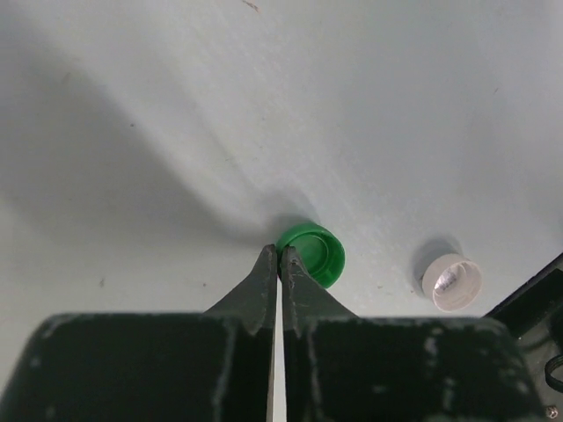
Estimate the white cap at (452,280)'s real width, not how big it looks in the image. I need it in millimetres.
Answer:
I'd put it at 29 millimeters.
Of the white cap at (452,280) and the green cap at (321,251), which one is farther from the camera?
Answer:
the white cap
